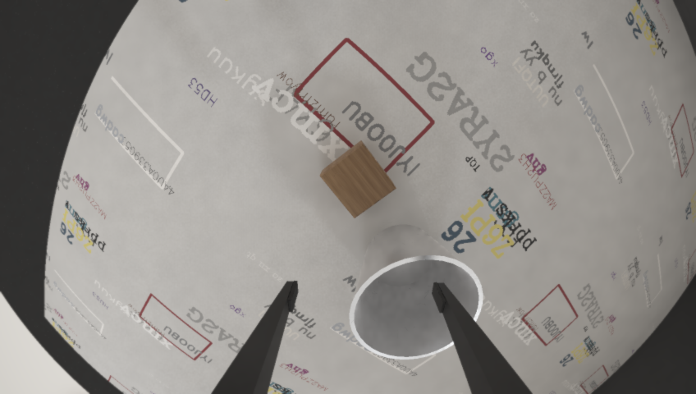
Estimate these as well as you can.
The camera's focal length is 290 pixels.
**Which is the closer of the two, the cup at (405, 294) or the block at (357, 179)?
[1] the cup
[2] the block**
2

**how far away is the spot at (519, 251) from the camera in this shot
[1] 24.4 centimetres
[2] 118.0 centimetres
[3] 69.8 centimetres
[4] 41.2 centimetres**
1

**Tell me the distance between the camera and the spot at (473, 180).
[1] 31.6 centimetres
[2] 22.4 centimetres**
2

